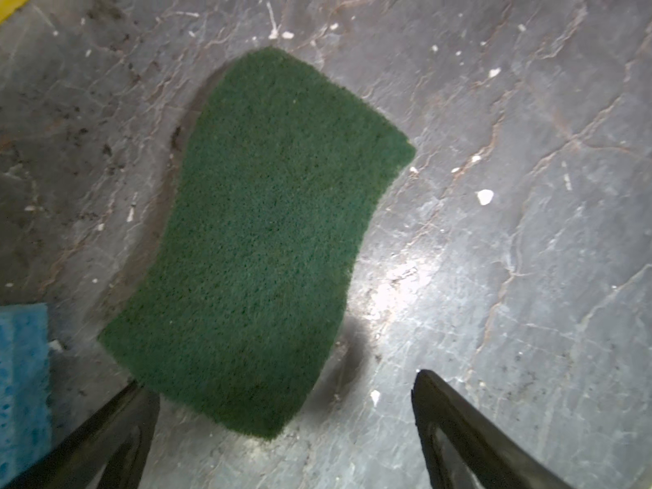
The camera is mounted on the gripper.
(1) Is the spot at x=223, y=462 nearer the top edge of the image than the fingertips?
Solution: No.
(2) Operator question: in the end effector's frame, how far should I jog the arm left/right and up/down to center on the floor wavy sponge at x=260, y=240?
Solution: It's 11 mm to the left and 37 mm up.
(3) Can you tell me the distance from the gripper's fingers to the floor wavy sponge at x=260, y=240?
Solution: 52 mm, roughly.
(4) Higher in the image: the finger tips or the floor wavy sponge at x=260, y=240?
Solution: In the image, the floor wavy sponge at x=260, y=240 appears higher than the finger tips.
